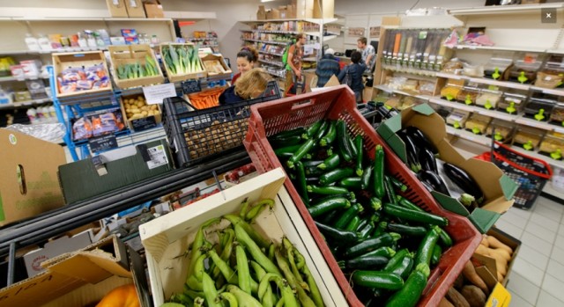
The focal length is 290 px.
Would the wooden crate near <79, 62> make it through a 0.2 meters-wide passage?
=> no
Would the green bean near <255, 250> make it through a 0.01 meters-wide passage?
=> no
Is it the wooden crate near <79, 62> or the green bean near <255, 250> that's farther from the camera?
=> the wooden crate
